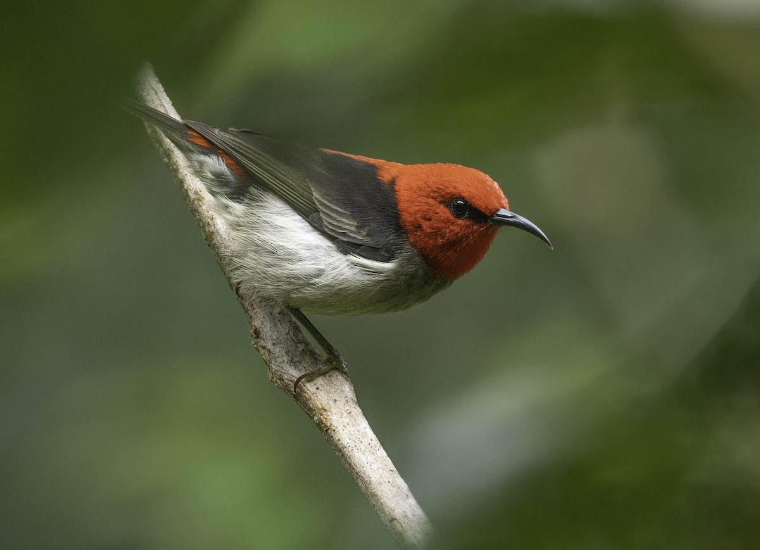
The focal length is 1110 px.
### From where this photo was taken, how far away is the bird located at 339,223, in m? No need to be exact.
0.25 metres.

